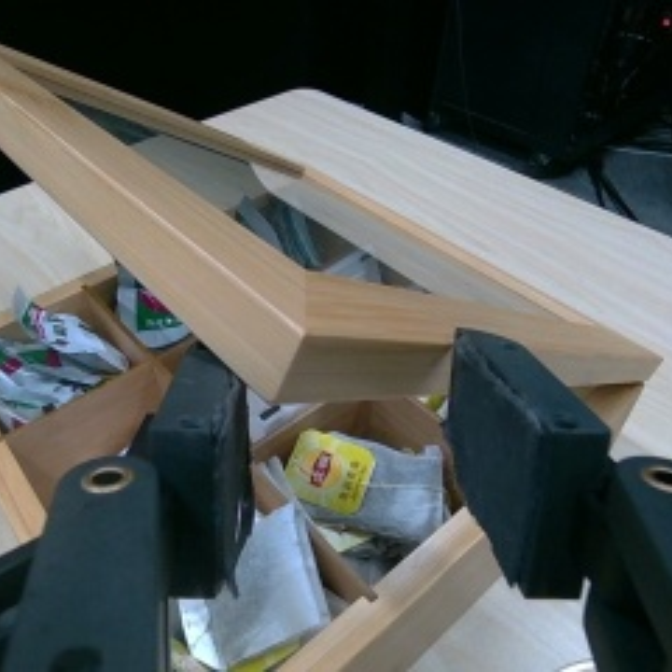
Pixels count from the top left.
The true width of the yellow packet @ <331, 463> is 0.032 m.
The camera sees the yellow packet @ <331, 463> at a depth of 0.241 m.
